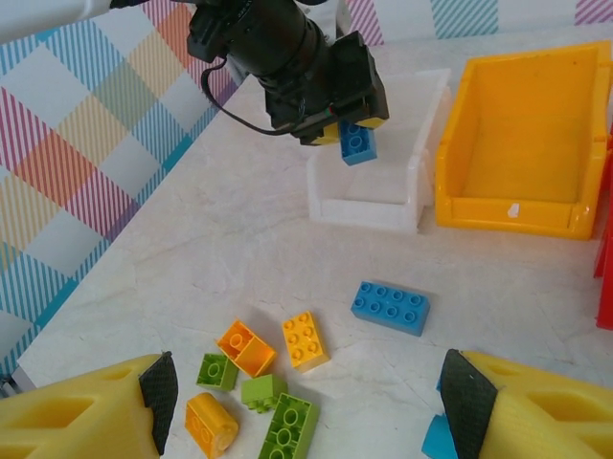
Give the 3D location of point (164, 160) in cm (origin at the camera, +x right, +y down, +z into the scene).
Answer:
(-27.2, -14.0, 74.1)

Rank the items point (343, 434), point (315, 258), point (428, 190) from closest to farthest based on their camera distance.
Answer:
point (343, 434), point (428, 190), point (315, 258)

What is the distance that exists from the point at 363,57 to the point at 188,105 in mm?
557

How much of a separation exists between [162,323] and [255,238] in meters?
0.157

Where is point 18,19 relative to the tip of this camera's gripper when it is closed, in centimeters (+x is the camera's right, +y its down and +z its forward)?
(-13.4, -13.4, 8.2)

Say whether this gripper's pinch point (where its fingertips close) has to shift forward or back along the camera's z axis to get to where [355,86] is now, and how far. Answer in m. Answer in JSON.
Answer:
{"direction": "forward", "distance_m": 0.201}

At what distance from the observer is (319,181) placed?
41.8 cm

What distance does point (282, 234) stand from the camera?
470 mm

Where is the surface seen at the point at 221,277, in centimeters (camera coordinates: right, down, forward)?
(-10.0, 5.9, 47.1)

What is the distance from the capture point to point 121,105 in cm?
65.4

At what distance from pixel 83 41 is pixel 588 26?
710 mm

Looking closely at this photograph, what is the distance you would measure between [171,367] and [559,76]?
0.426 metres

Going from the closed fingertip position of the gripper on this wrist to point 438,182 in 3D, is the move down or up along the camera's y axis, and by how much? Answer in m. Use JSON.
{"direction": "up", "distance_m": 0.079}

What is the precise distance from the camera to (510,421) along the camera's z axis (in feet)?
0.208

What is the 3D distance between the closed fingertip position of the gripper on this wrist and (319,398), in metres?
0.267

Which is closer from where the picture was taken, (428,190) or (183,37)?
(428,190)

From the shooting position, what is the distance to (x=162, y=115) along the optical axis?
2.360 ft

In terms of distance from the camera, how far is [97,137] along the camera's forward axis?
2.073ft

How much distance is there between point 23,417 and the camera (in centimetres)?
6.4

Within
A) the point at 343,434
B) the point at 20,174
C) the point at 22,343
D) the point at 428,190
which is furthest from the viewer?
the point at 22,343

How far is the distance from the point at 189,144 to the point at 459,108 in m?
0.576

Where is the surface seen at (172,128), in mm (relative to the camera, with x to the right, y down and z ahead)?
(-256, -203, 744)

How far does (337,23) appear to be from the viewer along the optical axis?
0.337 meters

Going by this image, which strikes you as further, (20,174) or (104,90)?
(104,90)

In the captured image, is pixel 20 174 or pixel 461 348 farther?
pixel 20 174

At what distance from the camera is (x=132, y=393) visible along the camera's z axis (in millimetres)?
72

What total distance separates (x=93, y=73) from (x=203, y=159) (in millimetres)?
220
